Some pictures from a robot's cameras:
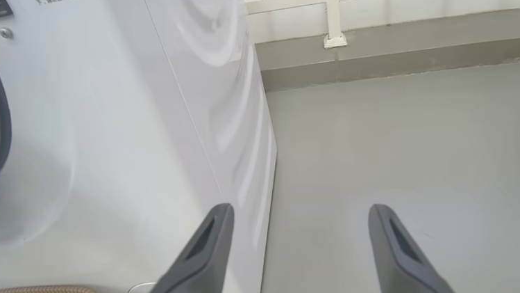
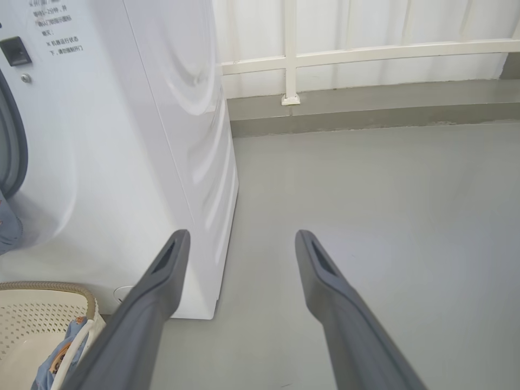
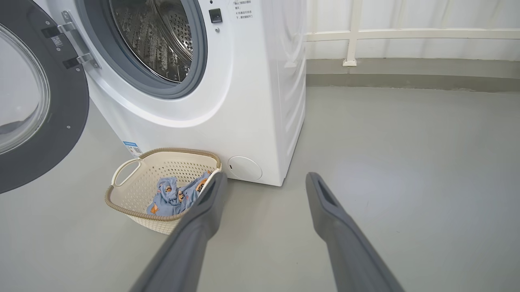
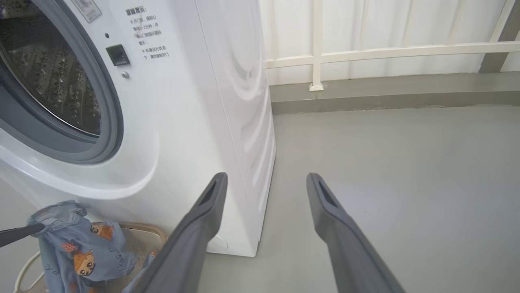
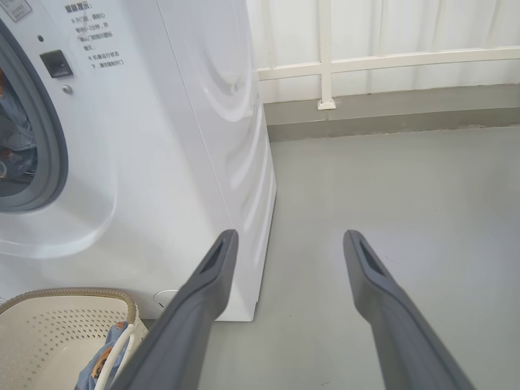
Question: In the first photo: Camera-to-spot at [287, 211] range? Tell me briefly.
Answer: Roughly 25.8 in from the viewpoint.

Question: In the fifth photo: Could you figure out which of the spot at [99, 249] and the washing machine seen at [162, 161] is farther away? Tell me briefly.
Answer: the spot at [99, 249]

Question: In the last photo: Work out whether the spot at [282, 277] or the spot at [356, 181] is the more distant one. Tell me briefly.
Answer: The spot at [356, 181], by depth.

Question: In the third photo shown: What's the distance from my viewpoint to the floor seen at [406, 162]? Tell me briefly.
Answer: Close to 24.3 in.

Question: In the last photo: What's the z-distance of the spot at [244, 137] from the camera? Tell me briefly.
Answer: It's about 18.3 in away.

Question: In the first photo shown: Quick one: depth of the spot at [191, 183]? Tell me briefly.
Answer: Roughly 13.0 in from the viewpoint.

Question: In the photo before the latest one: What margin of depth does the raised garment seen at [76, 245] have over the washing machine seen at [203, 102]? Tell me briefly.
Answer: About 3.9 in.

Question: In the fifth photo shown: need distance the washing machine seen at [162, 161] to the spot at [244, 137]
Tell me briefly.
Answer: Approximately 8.3 in.

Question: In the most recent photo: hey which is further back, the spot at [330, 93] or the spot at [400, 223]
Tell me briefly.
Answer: The spot at [330, 93] is further away.

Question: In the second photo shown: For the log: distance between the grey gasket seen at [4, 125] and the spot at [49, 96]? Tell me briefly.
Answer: That's roughly 3.0 in.

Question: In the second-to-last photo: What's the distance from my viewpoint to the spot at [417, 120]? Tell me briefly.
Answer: That's 32.0 in.

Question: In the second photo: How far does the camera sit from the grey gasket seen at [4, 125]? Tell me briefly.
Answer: Roughly 9.7 in.

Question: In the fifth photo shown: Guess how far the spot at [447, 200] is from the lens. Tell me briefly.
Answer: It's roughly 25.0 in from the lens.

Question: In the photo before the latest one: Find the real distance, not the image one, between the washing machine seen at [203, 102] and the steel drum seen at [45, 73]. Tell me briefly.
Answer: 17.2 in or so.

